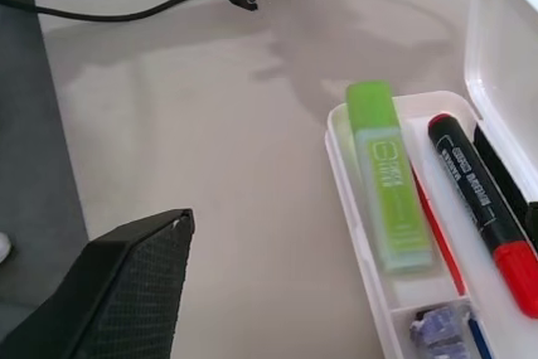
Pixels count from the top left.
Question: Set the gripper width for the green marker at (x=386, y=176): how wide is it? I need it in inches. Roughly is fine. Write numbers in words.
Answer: one inch

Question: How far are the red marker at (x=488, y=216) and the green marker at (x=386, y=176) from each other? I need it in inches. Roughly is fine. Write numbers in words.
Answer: two inches

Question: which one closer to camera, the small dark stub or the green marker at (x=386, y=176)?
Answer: the small dark stub

